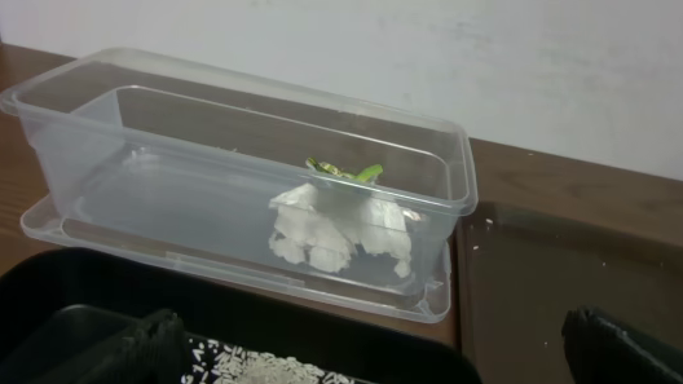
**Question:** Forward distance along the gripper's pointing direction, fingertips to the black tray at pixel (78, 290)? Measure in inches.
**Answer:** roughly 5 inches

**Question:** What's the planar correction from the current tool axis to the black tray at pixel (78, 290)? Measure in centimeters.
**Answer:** left 18 centimeters; down 10 centimeters

